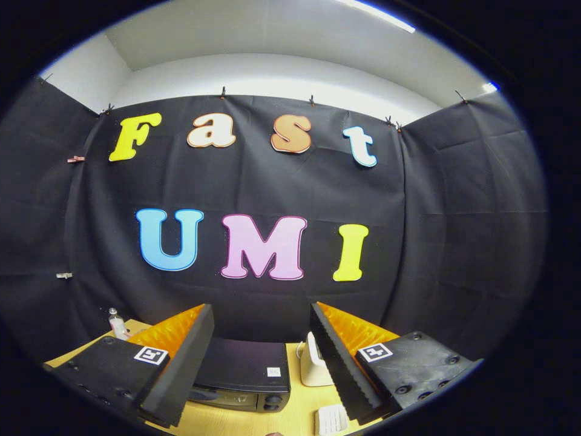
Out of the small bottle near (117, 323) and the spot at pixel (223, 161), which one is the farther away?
The spot at pixel (223, 161).

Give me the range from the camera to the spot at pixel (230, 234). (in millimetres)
830 mm.

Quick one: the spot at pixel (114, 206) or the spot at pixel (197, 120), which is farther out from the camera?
The spot at pixel (197, 120).

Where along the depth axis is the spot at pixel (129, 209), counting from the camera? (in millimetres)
738 mm.

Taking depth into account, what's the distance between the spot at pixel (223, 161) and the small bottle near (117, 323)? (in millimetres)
925 mm.

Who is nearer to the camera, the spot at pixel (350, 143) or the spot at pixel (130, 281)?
The spot at pixel (130, 281).

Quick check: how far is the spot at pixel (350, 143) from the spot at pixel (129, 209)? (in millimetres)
1239 mm.

